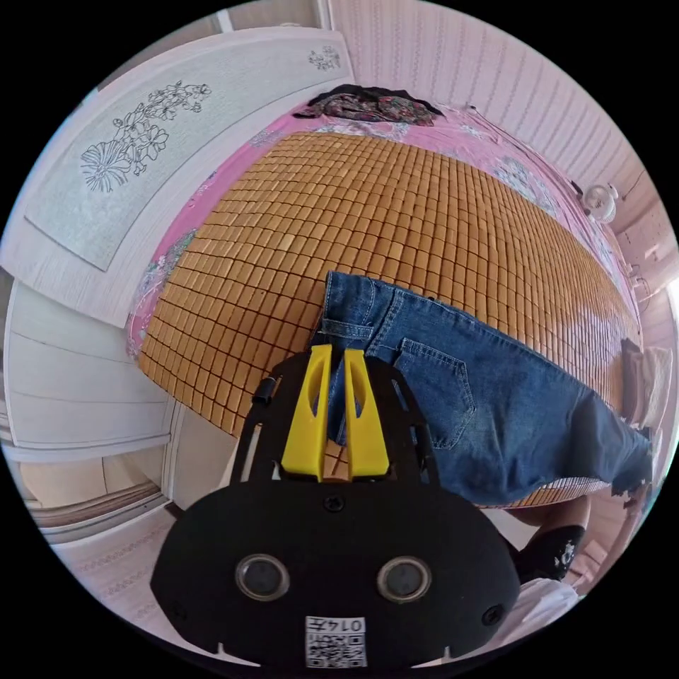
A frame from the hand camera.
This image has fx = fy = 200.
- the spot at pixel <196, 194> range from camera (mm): 354
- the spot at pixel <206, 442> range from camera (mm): 753
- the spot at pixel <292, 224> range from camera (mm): 311
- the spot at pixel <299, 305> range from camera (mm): 281
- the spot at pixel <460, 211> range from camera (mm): 308
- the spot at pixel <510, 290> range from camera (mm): 274
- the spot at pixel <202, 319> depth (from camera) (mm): 284
